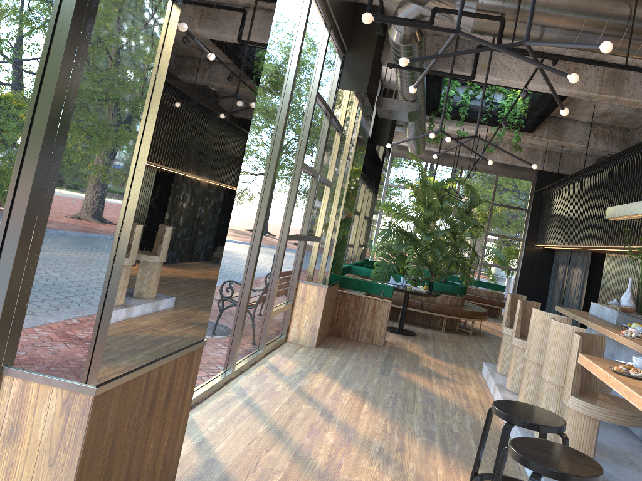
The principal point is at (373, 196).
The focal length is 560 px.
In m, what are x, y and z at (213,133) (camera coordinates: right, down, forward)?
(-0.77, -0.30, 2.67)

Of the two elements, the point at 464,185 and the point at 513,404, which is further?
the point at 464,185

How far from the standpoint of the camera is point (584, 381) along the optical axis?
13.1 feet

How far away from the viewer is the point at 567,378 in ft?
12.7

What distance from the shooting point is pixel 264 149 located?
16.1 ft

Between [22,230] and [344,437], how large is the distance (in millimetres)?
2879

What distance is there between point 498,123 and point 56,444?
31.3 feet

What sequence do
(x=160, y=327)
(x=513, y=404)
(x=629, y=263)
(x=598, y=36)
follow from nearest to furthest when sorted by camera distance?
(x=160, y=327) < (x=513, y=404) < (x=598, y=36) < (x=629, y=263)

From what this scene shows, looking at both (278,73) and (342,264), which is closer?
(278,73)

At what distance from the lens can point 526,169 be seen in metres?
14.9

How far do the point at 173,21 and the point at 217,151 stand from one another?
29.9 inches

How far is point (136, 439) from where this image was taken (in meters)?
2.47

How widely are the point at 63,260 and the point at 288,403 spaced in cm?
301

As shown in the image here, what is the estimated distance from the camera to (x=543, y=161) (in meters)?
14.1

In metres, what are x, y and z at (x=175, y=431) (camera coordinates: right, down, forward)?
(-1.03, 1.23, 2.90)

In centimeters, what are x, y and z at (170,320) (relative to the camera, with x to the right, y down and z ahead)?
(-95, 58, 258)

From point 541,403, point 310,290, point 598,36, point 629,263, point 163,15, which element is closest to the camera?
point 163,15

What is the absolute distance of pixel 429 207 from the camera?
11471 mm

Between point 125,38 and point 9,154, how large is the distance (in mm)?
598

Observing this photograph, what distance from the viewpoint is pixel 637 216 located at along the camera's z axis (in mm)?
6446

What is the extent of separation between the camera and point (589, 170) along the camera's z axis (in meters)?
10.5

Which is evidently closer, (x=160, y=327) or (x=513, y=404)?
(x=160, y=327)

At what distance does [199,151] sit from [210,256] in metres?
0.64
